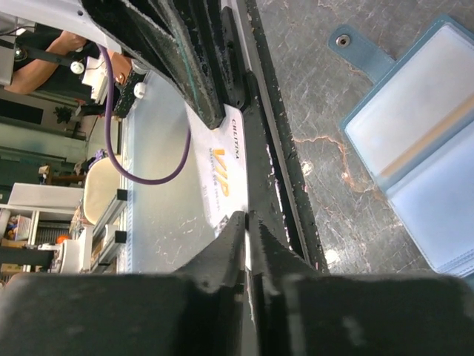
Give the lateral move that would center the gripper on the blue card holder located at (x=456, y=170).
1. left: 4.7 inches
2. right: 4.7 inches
2

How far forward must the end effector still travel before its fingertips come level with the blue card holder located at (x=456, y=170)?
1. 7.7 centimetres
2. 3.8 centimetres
2

